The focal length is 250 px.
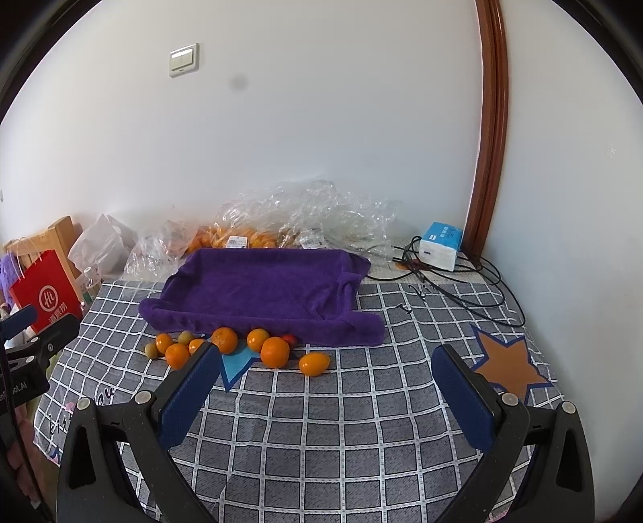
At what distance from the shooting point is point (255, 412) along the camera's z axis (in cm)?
25.8

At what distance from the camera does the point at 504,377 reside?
0.912 feet

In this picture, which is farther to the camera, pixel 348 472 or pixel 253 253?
pixel 253 253

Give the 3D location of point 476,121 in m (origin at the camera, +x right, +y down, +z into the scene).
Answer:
(0.404, -0.409, 0.485)

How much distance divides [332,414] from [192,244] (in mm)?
498

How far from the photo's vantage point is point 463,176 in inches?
22.52

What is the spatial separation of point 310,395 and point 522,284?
20.57 inches

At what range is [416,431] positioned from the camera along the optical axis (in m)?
0.233

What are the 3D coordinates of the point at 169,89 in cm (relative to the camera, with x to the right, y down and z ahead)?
(-42.3, -49.7, 42.5)

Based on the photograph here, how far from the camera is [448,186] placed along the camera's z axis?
1.939ft

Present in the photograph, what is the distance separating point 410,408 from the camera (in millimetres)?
261

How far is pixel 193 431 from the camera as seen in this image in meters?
0.221

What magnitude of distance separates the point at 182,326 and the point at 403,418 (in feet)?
1.155

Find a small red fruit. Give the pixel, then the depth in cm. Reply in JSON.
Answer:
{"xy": [289, 338], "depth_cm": 34.0}

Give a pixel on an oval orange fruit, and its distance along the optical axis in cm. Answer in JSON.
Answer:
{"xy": [314, 363], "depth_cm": 30.3}

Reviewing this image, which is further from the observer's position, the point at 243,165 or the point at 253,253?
the point at 243,165

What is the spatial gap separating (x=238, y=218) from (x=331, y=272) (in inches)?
10.92

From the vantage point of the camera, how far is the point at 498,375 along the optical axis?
283 millimetres
